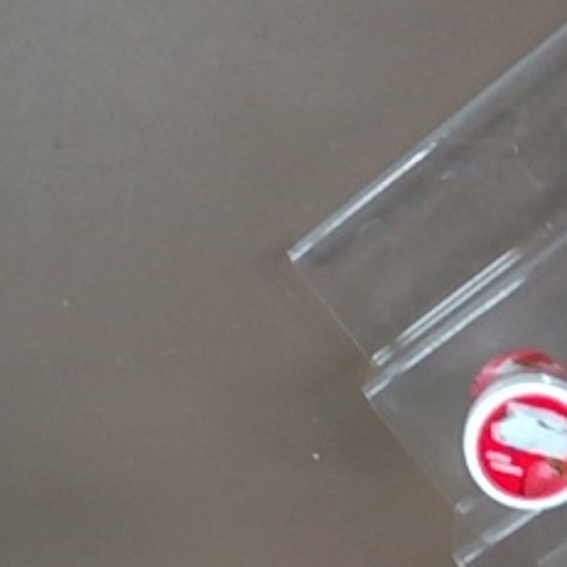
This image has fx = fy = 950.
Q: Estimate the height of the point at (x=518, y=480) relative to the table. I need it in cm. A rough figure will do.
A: ~17 centimetres
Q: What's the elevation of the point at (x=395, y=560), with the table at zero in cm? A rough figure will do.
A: ~0 centimetres
